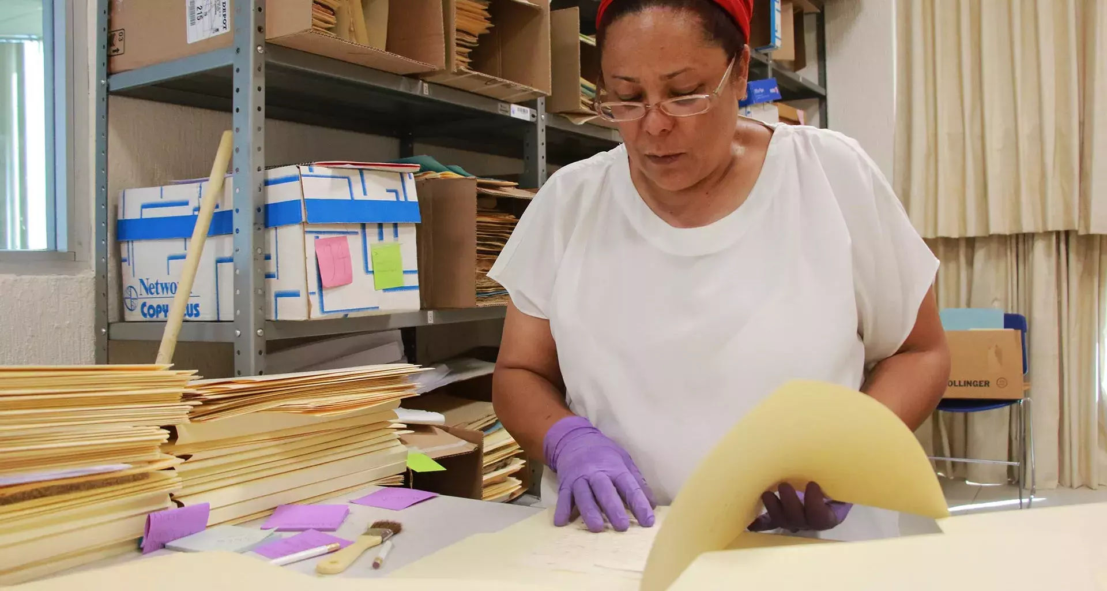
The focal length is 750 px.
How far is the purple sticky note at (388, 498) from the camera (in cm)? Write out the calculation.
Endpoints: (350, 502), (437, 495)
True size ≈ 12.8 cm
Apparent size = √((437 - 350)² + (502 - 495)²) = 87 px
Distance from the camera = focal length · true size / apparent size = 750 · 12.8 / 87 = 110.3 cm
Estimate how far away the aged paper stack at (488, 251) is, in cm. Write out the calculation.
Endpoints: (497, 210), (489, 305)
True size ≈ 25.7 cm
Apparent size = √((497 - 489)² + (305 - 210)²) = 95 px
Distance from the camera = focal length · true size / apparent size = 750 · 25.7 / 95 = 202.9 cm
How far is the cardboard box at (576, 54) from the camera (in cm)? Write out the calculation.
Endpoints: (576, 6), (571, 115)
True size ≈ 32.3 cm
Apparent size = √((576 - 571)² + (115 - 6)²) = 109 px
Distance from the camera = focal length · true size / apparent size = 750 · 32.3 / 109 = 222.2 cm
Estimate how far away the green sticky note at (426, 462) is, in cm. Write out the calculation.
Endpoints: (406, 459), (446, 469)
True size ≈ 7.3 cm
Apparent size = √((446 - 406)² + (469 - 459)²) = 41 px
Distance from the camera = focal length · true size / apparent size = 750 · 7.3 / 41 = 133.5 cm
